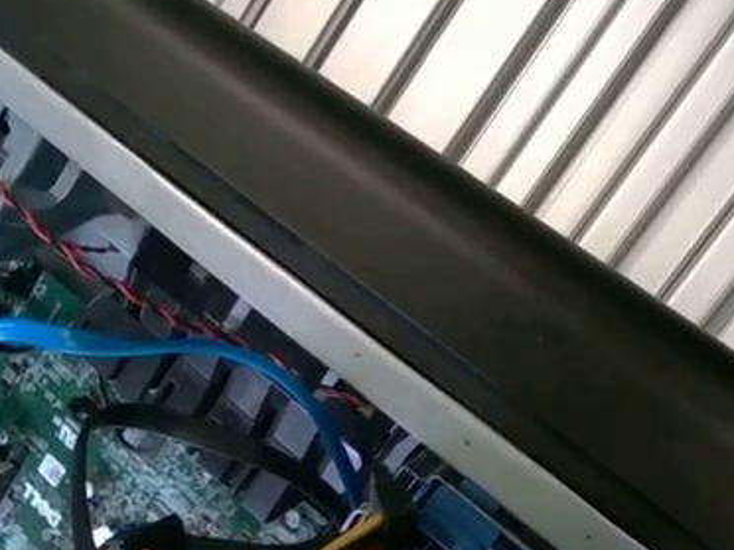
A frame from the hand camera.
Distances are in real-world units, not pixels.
The spot at [344, 14] and the spot at [559, 347] are 9.6 inches apart.
From the camera's viewpoint, the closer of the spot at [527, 4] and the spot at [46, 22] is the spot at [46, 22].
The estimated depth of the spot at [630, 75] from the camera is 12.3 inches.
Checking the spot at [364, 117] against the spot at [344, 14], the one with less depth is the spot at [364, 117].
